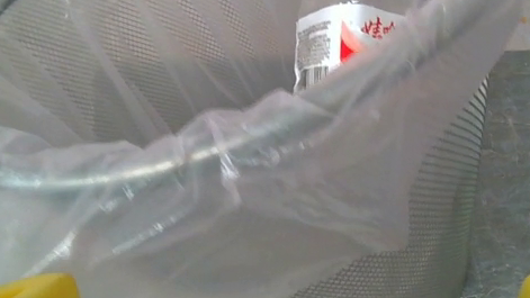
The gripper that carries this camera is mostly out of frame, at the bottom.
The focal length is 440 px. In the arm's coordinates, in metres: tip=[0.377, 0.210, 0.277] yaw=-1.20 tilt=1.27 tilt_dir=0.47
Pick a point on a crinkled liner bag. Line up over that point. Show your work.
Crinkled liner bag: at (271, 202)
Going straight down, the gripper lands: below the image
Error right in the image ≈ -0.007 m
Error up in the image ≈ 0.025 m
Image right, in the arm's axes = (cos(yaw), sin(yaw)) = (cos(-1.20), sin(-1.20)) = (0.362, -0.932)
Image up, in the arm's axes = (-sin(yaw), cos(yaw)) = (0.932, 0.362)
Move = error right * image right + error up * image up = -0.007 * (0.362, -0.932) + 0.025 * (0.932, 0.362) = (0.021, 0.016) m
Goal = tip + move = (0.377, 0.210) + (0.021, 0.016) = (0.398, 0.226) m
Distance to move = sqrt(0.021^2 + 0.016^2) = 0.026 m
Lined up to begin with (within 0.02 m)? 0.026 >= 0.02, so no
